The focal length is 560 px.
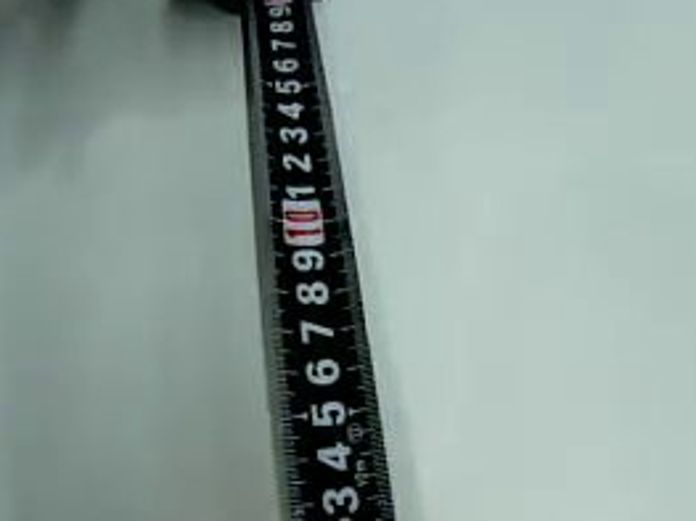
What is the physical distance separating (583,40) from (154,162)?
155mm

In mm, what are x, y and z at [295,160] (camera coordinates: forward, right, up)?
(145, -14, 26)

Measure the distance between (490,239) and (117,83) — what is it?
0.14 metres

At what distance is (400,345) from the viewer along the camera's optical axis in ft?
0.47

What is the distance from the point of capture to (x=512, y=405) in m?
0.13

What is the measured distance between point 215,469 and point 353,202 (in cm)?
8.2

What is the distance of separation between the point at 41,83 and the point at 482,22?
17.3cm

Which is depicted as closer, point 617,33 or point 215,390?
point 215,390

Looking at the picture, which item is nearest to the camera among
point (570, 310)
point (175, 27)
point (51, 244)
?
point (570, 310)

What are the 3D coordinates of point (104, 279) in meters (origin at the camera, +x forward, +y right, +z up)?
(0.157, -0.073, -0.004)

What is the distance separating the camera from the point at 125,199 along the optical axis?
168 mm

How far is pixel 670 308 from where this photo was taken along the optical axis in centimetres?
14.1

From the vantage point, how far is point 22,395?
14.4cm

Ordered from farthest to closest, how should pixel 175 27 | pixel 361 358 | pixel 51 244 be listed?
pixel 175 27 → pixel 51 244 → pixel 361 358

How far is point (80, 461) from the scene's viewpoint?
136 mm

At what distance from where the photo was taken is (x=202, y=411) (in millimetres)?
139

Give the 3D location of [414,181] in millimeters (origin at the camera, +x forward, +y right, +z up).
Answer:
(161, 19, 23)

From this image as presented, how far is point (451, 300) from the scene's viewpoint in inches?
5.77

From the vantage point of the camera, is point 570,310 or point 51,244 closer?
point 570,310

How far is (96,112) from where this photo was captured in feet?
0.61

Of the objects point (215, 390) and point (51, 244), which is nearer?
point (215, 390)

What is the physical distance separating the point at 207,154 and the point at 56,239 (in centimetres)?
5.6

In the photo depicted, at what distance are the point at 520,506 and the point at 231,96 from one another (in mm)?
152
